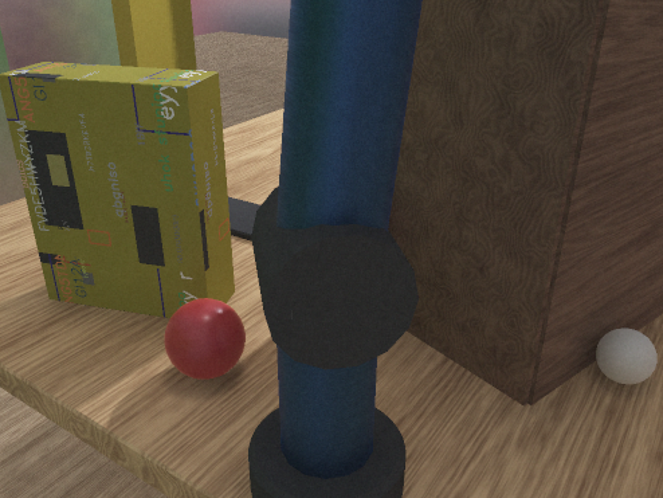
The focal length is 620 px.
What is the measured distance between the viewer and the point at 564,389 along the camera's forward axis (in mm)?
480

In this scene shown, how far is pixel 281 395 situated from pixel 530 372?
7.81 inches

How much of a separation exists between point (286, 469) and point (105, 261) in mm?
284

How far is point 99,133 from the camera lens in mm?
494

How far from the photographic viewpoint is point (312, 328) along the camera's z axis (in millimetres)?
292

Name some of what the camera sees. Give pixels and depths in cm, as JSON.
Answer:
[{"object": "ball", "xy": [626, 356], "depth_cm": 46.4}, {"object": "box", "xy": [124, 183], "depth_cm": 50.9}]

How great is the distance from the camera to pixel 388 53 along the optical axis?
10.00 inches

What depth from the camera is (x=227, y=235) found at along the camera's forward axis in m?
0.57

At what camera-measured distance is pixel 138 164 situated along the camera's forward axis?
0.50 m

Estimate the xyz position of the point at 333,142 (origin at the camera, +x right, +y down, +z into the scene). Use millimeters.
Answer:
(1, -46, 267)

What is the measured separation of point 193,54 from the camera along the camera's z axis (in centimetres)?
221.0

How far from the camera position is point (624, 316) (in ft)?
1.70

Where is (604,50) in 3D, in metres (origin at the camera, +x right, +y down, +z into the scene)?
(0.154, -0.112, 0.349)

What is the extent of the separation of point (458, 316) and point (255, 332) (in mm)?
177
